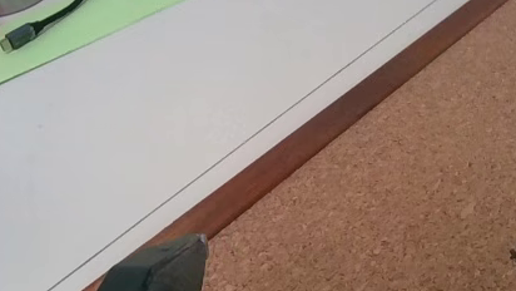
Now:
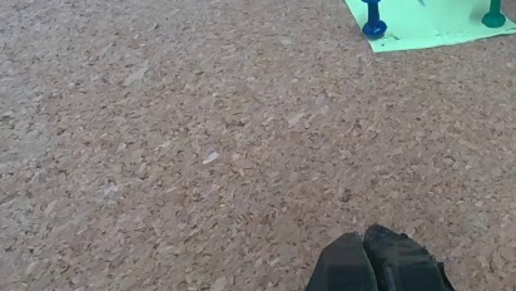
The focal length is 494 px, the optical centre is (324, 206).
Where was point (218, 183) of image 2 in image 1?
out of view
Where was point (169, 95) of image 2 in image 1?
[499, 229]
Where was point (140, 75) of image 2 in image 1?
[471, 209]
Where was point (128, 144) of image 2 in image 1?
[480, 271]
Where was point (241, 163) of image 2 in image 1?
out of view
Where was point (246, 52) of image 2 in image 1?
out of view
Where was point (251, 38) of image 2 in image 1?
out of view
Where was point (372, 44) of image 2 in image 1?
out of view
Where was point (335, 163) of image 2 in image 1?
out of view
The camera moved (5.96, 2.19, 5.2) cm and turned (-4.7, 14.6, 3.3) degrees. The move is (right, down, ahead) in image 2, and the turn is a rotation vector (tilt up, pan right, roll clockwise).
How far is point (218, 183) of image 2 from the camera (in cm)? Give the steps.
Match in image 1: out of view, so can't triangulate
Depth by eye ≈ 11.8 cm
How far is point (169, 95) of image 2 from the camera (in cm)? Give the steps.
Match in image 1: (499, 229)
Lens distortion: small
With the camera's turn undone = (499, 229) rotated by (4.7, -14.6, -3.3) degrees = (366, 182)
Shift in x = 366 - 169 = 197 px
Pixels from centre = 366 - 324 = 42 px
Depth = (focal length × move right - pixels from centre × move ahead) / shift = (494 × 5.96 - 42 × 5.2) / 197 = (2944.24 - 218.4) / 197 = 2725.84 / 197 = 13.8 cm
